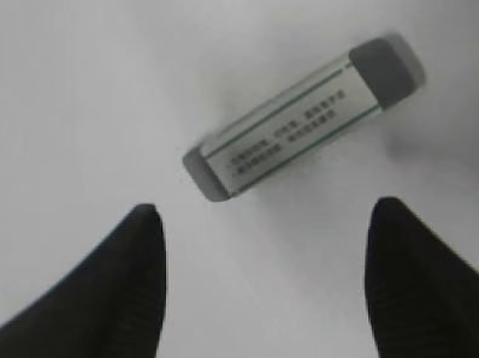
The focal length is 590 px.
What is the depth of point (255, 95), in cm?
15.4
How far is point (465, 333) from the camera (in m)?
0.074
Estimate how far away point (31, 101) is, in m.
0.167
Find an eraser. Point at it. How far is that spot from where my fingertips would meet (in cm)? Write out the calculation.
Where the fingertips would meet: at (267, 246), depth ≈ 12.1 cm
Eraser: at (305, 118), depth ≈ 14.4 cm
Ahead = object depth - fingertip depth = 14.4 - 12.1 = 2.3 cm
Right of the fingertips ≈ 0.9 cm
Down from the fingertips ≈ -2.7 cm
Straight-line distance = √(ahead² + right² + down²) = √(2.3² + 0.9² + (-2.7)²) = 3.7 cm
